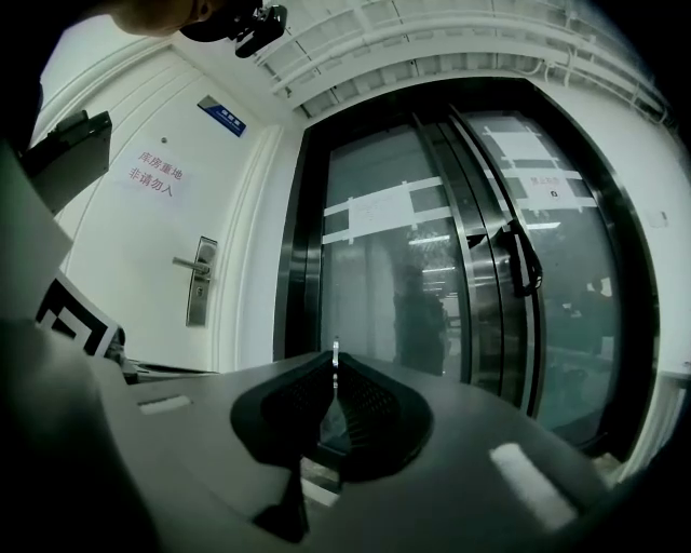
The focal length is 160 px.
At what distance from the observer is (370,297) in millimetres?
671

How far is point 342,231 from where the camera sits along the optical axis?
0.817 m

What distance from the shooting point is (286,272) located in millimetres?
760

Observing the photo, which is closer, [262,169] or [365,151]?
[262,169]

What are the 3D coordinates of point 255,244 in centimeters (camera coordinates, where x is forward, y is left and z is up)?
(66.5, 39.1, 12.7)

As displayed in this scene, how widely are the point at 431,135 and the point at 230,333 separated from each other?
1.356 metres

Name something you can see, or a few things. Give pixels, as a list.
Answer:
- small blue room plate [221, 118]
- long pull handle [524, 260]

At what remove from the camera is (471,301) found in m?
0.436

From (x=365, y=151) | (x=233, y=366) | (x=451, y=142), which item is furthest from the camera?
(x=365, y=151)

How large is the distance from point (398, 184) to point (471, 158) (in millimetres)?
388

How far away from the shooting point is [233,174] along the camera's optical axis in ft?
1.982

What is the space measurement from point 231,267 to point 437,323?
0.805 m

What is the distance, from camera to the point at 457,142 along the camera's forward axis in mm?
601

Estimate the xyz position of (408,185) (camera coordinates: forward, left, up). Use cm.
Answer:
(69.4, -31.3, 42.2)

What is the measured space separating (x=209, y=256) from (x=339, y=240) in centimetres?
58.1

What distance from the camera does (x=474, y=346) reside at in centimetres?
40.2

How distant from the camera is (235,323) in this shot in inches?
21.27

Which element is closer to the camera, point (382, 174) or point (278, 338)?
point (278, 338)
